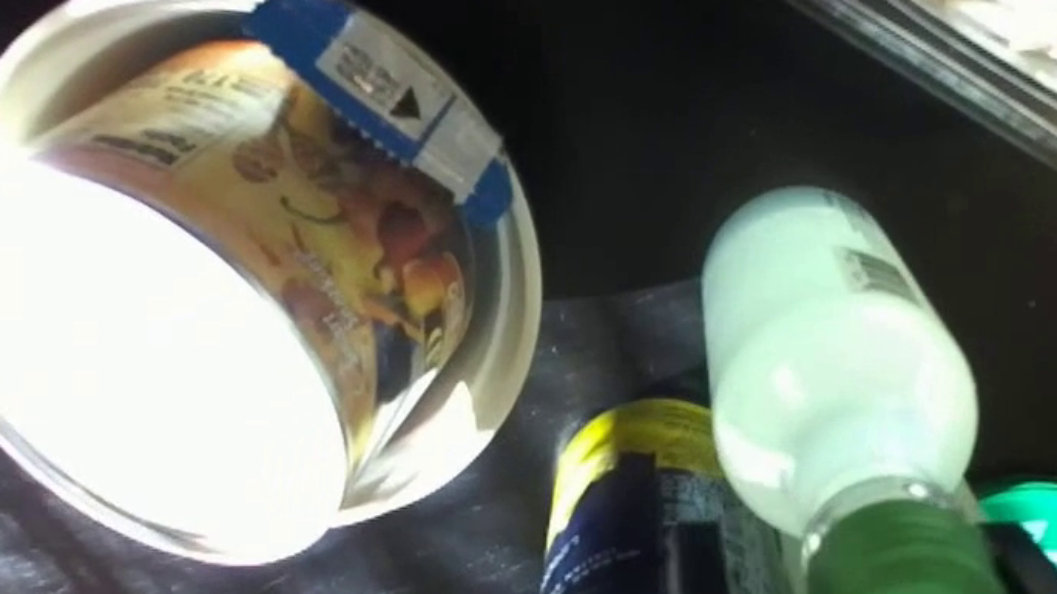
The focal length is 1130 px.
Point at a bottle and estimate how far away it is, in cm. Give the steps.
Location: (843, 384)
Opposite edges: (725, 474), (974, 434)
Apparent size = √((974 - 725)² + (474 - 434)²) = 252 px
Actual size ≈ 4.1 cm
Depth = focal length × actual size / apparent size = 1130 × 4.1 / 252 = 18.4 cm
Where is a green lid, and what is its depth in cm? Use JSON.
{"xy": [905, 590], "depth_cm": 14.6}
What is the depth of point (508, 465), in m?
0.320
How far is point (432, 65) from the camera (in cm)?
19.7
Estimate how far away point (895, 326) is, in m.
0.184
